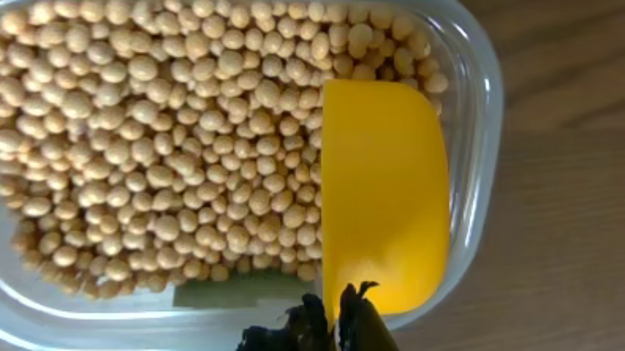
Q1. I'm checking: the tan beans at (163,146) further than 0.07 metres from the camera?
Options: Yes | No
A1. Yes

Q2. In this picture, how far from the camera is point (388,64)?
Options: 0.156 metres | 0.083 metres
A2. 0.156 metres

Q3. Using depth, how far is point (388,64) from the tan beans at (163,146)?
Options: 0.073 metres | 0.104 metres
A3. 0.073 metres

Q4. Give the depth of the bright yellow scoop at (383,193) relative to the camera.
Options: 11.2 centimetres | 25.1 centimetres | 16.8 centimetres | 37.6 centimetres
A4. 11.2 centimetres

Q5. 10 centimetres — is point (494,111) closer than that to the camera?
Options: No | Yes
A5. No

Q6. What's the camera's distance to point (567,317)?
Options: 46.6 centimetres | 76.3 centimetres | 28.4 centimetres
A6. 28.4 centimetres

